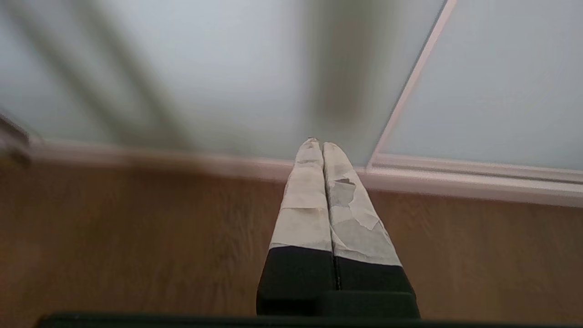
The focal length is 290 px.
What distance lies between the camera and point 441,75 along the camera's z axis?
414 millimetres

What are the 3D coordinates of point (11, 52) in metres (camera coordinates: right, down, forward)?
(-0.450, -0.181, 0.459)

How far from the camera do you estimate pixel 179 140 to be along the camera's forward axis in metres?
0.67

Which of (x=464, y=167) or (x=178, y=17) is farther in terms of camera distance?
(x=464, y=167)

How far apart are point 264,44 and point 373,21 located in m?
0.15

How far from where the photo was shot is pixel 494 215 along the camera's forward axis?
754 mm

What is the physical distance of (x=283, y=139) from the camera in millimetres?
615

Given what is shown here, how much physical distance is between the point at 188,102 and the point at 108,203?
40.3cm

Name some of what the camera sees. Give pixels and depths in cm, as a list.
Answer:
- floor (136,237): 69.8 cm
- door (204,68): 45.3 cm

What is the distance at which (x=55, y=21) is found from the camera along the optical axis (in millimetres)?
398

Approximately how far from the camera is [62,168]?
77.4cm

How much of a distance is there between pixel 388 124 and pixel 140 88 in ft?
1.46

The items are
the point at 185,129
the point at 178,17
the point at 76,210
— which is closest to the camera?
the point at 178,17

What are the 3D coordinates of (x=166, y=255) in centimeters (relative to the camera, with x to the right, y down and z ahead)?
(-29.9, 21.0, 68.2)

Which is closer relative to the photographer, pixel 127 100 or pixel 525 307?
pixel 127 100

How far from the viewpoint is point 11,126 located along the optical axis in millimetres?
693

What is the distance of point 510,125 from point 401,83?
0.764 ft

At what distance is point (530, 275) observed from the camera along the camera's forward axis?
2.256ft
